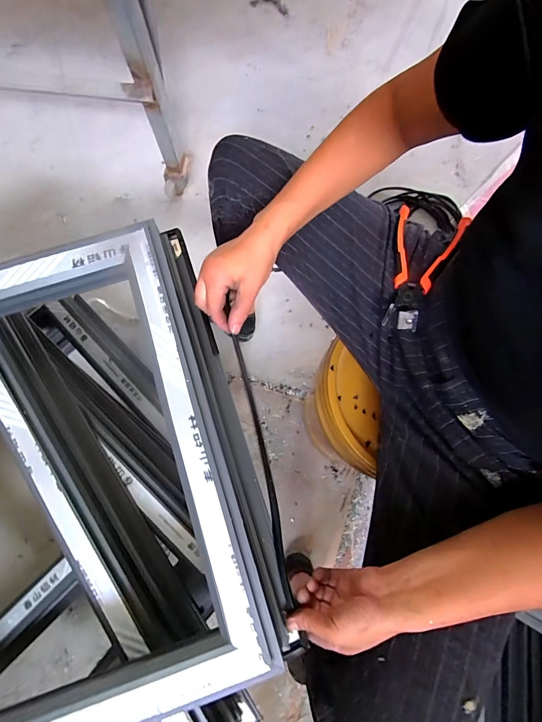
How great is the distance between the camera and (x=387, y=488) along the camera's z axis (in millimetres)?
451

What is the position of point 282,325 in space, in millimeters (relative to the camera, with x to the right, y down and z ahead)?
(32, -100, 971)

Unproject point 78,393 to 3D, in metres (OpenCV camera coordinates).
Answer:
(-0.324, 0.055, 0.578)

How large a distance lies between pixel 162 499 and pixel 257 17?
165.1 centimetres

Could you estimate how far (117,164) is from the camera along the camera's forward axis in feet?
3.989

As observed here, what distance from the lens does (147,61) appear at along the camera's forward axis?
729mm

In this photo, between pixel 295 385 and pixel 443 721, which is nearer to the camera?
pixel 443 721

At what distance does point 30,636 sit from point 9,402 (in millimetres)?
519

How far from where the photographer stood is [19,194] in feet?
3.341

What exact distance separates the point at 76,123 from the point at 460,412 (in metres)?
1.421

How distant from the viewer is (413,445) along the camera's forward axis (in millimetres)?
447

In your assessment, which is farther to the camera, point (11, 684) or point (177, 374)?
point (11, 684)

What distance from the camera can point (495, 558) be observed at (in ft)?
1.060

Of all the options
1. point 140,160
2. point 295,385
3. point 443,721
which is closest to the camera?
point 443,721

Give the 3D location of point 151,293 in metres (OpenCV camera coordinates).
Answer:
(-0.139, -0.079, 0.399)

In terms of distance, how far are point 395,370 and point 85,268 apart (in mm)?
415

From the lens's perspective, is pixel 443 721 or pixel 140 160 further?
pixel 140 160

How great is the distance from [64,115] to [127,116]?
0.665ft

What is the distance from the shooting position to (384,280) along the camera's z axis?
1.523ft

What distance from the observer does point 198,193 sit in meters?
1.058

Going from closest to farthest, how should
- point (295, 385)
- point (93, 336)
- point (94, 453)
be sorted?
point (94, 453) < point (93, 336) < point (295, 385)

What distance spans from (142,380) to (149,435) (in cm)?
13.4

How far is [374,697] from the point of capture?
34.3 centimetres
